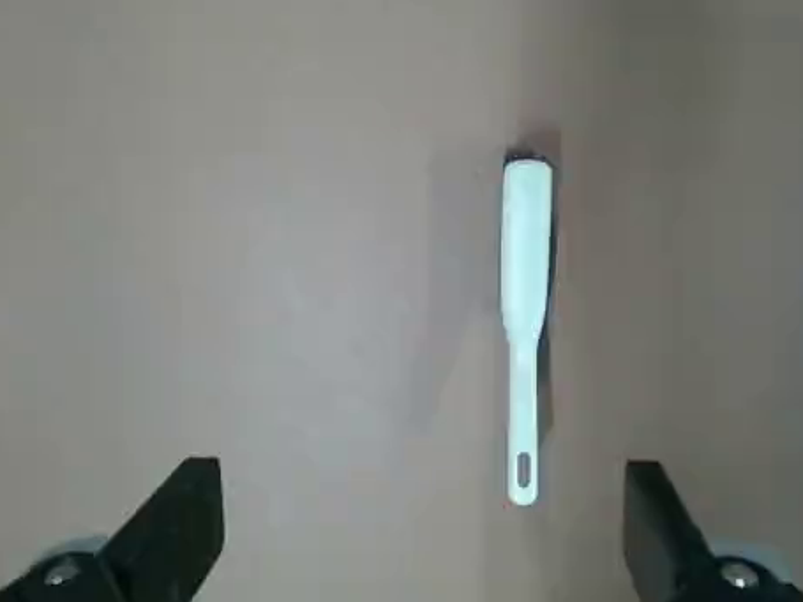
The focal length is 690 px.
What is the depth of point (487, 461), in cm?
63.2
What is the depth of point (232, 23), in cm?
58.2
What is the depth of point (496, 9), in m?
0.581
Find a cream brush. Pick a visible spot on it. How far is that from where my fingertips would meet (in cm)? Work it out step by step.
Where the fingertips would meet: pixel (427, 472), depth ~ 15.6 cm
Cream brush: pixel (526, 276), depth ~ 55.1 cm
Forward = object depth - fingertip depth = 55.1 - 15.6 = 39.5 cm
Right of the fingertips ~ 5.9 cm
Down from the fingertips ~ -2.9 cm
Total distance = sqrt(forward**2 + right**2 + down**2) = sqrt(39.5**2 + 5.9**2 + (-2.9)**2) = 40.0 cm
